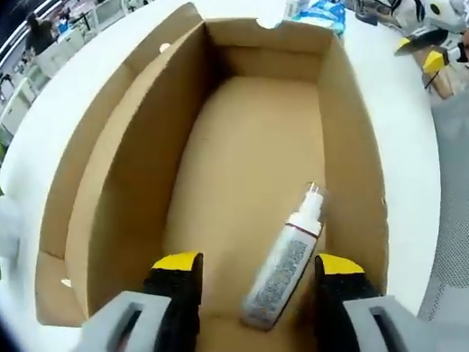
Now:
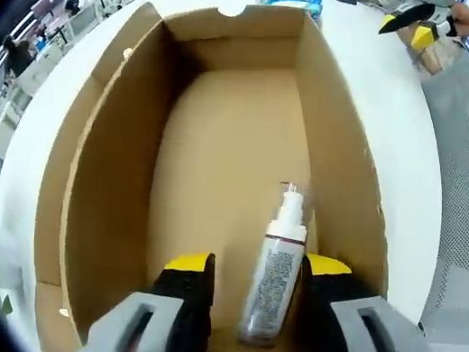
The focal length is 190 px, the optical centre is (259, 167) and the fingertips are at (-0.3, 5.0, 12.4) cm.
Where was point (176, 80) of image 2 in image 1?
[208, 81]
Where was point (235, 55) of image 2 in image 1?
[265, 64]
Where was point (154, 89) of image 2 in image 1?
[190, 87]
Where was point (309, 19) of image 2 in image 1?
[336, 40]
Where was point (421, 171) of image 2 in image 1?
[423, 189]
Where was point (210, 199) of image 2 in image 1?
[233, 192]
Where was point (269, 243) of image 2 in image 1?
[287, 231]
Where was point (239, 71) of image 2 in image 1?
[266, 80]
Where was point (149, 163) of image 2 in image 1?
[177, 154]
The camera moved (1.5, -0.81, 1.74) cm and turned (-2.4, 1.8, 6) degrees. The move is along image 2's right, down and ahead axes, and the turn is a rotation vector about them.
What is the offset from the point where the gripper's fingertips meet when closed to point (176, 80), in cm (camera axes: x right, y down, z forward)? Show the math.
Same point in image 1: (208, 81)
Lens distortion: too large to triangulate
Estimated depth ≈ 19.5 cm
Right of the camera ≈ -9.9 cm
Down from the camera ≈ -10.3 cm
Offset = (right, down, depth) − fingertips = (-9.9, -10.3, 19.5) − (-0.3, 5.0, 12.4) = (-9.6, -15.3, 7.1) cm
Between the fingers? no
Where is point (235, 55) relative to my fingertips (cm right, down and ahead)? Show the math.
Same point in image 1: (265, 64)
Lens distortion: too large to triangulate
Estimated depth ≈ 19.2 cm
Right of the camera ≈ -2.7 cm
Down from the camera ≈ -12.9 cm
Offset = (right, down, depth) − fingertips = (-2.7, -12.9, 19.2) − (-0.3, 5.0, 12.4) = (-2.4, -17.9, 6.8) cm
Between the fingers? no
